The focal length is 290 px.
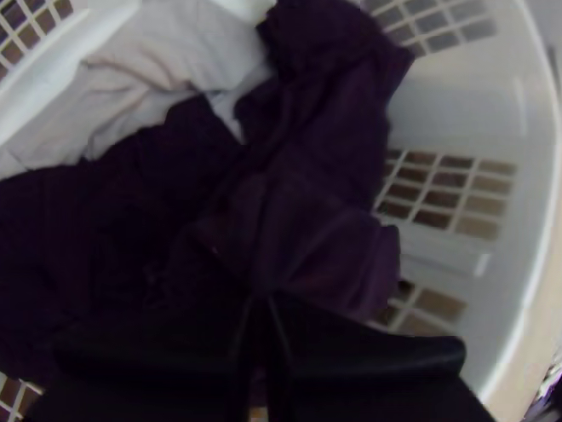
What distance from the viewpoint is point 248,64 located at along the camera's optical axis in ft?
0.899

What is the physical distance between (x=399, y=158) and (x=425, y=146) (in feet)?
0.099

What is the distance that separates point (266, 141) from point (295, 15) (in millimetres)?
130

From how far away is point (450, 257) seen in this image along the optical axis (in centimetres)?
18.2

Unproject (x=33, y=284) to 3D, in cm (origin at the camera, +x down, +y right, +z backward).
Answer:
(6.3, -21.1, -18.0)

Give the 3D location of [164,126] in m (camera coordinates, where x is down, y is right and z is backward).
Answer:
(-0.074, -0.100, -0.235)

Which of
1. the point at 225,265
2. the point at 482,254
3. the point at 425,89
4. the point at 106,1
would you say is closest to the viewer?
the point at 225,265

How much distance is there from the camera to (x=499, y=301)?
0.135m

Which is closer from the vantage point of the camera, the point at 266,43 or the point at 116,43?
the point at 116,43

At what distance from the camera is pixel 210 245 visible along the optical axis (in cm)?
13.4

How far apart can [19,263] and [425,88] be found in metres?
0.424

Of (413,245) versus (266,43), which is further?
(266,43)

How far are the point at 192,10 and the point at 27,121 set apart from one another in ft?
0.630

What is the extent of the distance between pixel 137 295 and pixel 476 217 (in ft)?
0.904

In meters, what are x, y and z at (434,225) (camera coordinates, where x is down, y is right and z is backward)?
(0.011, 0.121, -0.208)

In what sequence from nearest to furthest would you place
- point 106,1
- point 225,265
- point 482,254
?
point 225,265, point 482,254, point 106,1

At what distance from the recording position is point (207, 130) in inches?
9.95

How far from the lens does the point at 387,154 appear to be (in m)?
0.290

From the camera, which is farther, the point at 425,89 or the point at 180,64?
the point at 425,89

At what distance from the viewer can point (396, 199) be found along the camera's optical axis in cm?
25.2

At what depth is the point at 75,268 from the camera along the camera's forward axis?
7.65 inches

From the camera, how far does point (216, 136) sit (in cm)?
25.8

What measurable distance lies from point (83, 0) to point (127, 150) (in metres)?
0.164
